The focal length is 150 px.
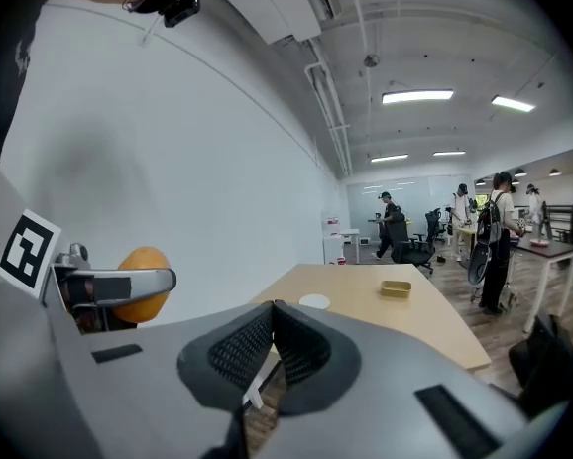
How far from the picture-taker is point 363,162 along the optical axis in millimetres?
4892

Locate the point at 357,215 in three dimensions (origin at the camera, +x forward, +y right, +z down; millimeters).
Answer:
(5165, 2567, -493)

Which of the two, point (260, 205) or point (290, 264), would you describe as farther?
point (290, 264)

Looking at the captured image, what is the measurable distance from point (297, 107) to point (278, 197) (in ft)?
5.714

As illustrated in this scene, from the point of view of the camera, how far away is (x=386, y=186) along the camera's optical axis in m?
4.703

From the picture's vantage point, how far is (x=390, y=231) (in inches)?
85.33

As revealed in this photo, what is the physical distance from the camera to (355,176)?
5.071 meters

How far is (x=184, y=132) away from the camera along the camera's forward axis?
461 millimetres

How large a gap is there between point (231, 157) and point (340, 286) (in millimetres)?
963

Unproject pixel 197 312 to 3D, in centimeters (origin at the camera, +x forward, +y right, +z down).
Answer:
(48.5, -34.1, 32.8)

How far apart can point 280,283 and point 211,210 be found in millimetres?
660

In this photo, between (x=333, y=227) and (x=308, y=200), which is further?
(x=333, y=227)

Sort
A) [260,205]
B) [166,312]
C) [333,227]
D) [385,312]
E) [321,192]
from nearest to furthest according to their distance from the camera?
[166,312], [385,312], [260,205], [333,227], [321,192]

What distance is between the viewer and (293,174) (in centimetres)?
148.0

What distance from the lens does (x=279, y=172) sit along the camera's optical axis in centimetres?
119.2

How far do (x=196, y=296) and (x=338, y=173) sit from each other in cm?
582.4

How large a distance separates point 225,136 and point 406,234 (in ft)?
9.326

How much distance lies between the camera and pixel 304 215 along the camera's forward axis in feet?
5.537

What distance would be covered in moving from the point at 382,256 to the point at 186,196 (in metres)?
4.226

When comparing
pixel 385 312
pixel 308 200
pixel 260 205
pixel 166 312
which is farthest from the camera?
pixel 308 200

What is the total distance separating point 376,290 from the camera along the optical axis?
0.723 meters

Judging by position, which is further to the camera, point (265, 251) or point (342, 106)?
point (342, 106)

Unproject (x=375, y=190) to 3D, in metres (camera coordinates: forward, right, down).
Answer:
(4.855, 3.169, -1.357)
